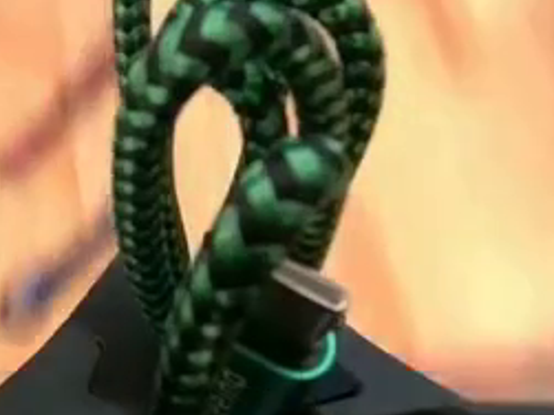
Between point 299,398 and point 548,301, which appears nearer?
point 299,398

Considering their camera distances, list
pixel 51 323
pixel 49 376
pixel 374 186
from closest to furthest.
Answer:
1. pixel 49 376
2. pixel 374 186
3. pixel 51 323

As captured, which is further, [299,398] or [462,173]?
[462,173]

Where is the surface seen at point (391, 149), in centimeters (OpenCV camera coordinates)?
(5.9, -3.3, 40.9)

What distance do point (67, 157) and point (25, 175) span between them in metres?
0.043

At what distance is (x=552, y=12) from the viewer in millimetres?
391

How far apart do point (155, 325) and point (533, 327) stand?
1.026ft

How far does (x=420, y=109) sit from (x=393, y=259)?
8.3 cm

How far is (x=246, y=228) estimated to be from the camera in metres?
0.058

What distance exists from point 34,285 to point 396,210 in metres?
0.258

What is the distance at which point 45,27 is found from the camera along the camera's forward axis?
56.5cm

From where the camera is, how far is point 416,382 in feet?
0.226

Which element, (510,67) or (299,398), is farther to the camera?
(510,67)

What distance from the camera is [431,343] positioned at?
375mm

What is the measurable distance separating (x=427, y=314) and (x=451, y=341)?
0.053 feet

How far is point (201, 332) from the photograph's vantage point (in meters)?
0.063

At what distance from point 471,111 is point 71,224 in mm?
270

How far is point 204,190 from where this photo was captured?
45.3cm

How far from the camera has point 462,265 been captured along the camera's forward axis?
1.240 feet

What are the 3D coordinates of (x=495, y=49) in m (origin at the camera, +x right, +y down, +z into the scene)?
(0.110, -0.083, 0.399)

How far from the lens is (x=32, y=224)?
0.514 meters

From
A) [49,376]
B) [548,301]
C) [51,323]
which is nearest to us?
[49,376]

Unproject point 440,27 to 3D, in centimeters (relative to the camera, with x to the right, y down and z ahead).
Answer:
(8.7, -10.0, 41.4)
